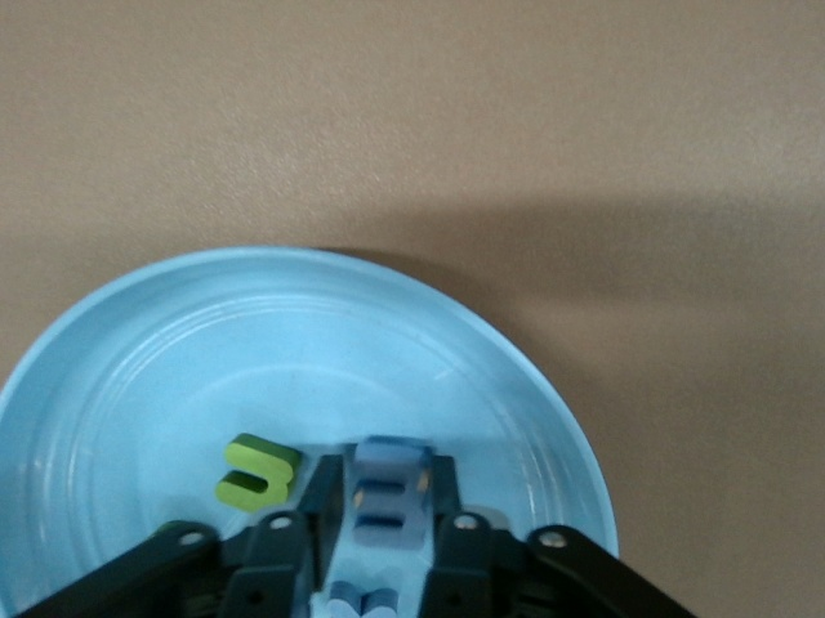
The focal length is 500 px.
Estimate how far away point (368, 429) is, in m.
0.164
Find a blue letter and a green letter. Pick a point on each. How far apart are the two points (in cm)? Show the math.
Blue letter: pixel (389, 500), depth ≈ 15.3 cm
Green letter: pixel (259, 470), depth ≈ 16.2 cm
Offset across the image ≈ 4.3 cm
Depth offset = 16.2 - 15.3 = 0.9 cm
Total distance = √(offset across the image² + depth offset²) = √(4.3² + 0.9²) = 4.4 cm
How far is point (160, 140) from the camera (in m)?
0.156
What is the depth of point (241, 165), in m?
0.155
